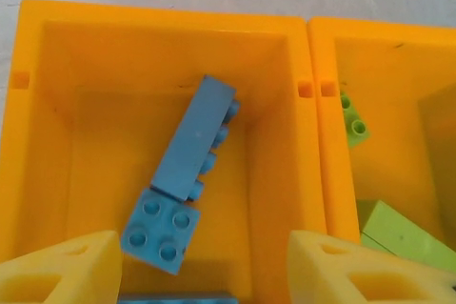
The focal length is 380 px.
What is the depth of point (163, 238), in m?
0.180
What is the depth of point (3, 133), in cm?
13.1
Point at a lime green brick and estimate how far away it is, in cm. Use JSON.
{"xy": [387, 229], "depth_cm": 18.4}
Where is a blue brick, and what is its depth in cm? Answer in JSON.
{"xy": [159, 231], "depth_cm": 18.1}
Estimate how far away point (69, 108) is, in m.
0.193
